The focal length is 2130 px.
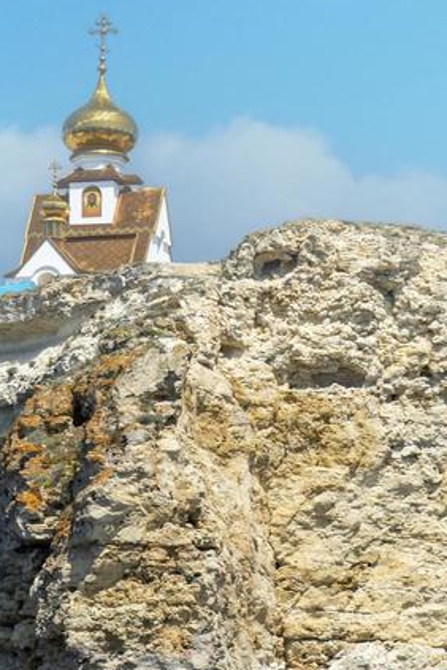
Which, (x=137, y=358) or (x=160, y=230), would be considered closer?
(x=137, y=358)

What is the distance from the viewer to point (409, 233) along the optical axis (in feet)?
124

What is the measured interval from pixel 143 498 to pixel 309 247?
6.85 m

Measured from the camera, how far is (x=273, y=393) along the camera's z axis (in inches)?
1419

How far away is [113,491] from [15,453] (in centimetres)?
328

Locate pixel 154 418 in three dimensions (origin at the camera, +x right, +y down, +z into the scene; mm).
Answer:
(-1069, 1302, 32972)

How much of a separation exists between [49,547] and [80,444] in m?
1.72

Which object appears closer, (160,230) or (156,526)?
(156,526)

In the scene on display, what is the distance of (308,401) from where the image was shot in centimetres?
3613

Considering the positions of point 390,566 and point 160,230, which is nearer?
point 390,566

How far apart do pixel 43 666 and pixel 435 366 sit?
8.69 metres

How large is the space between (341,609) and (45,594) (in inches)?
204

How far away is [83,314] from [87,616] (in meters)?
8.57

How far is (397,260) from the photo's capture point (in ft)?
122

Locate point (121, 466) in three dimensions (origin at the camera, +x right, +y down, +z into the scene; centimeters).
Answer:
(-157, 201, 3252)

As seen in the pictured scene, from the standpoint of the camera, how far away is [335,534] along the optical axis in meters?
35.6

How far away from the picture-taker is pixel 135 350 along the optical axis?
34.2 meters

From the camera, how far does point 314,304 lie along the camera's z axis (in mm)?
36563

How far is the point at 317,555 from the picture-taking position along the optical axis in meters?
35.5

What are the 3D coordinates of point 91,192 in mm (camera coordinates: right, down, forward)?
(-4750, -5109, 76739)

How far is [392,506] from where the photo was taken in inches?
1408
